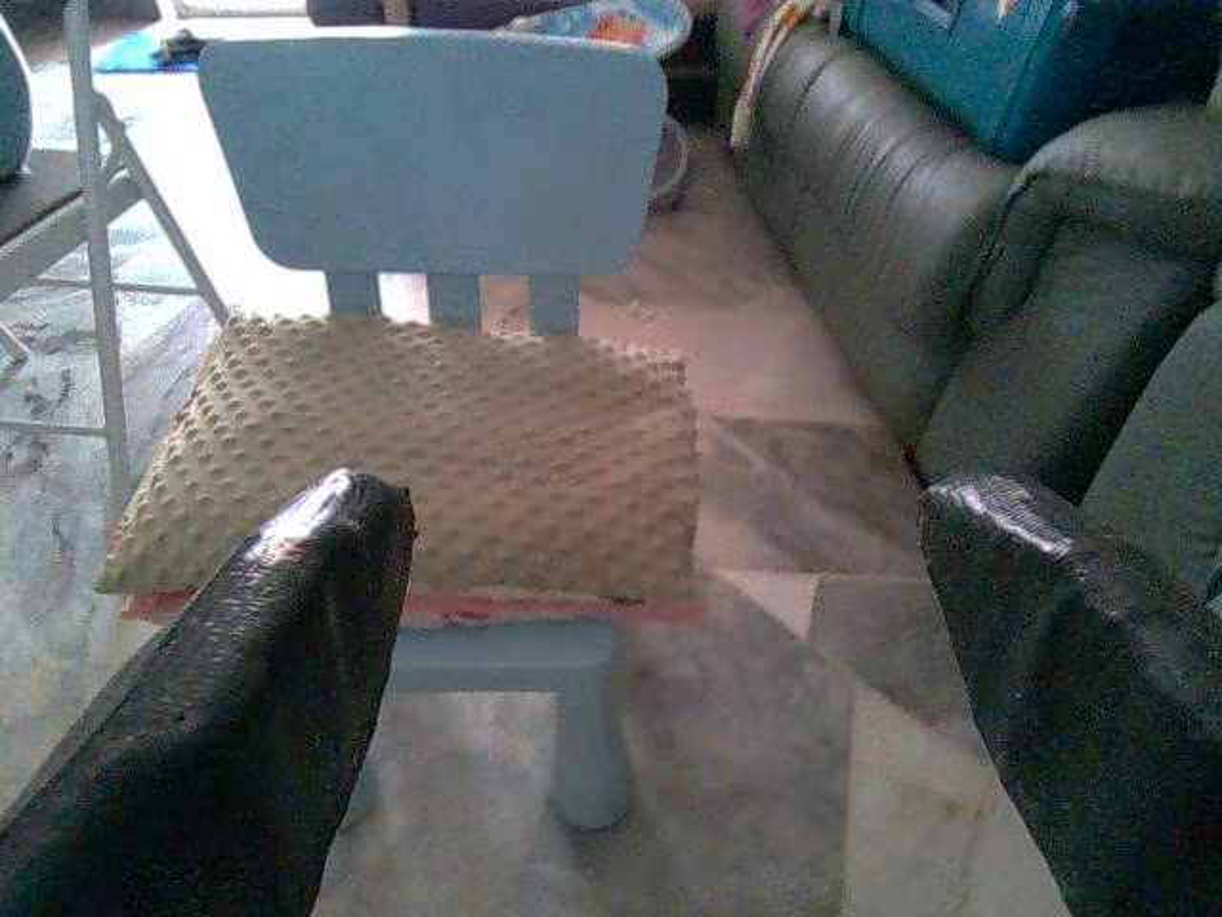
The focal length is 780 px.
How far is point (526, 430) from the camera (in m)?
0.604
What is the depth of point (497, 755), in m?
0.846
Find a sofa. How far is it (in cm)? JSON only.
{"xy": [991, 287], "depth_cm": 87.9}
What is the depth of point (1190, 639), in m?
0.064
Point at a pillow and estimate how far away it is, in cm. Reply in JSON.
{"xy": [421, 449], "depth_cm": 58.1}
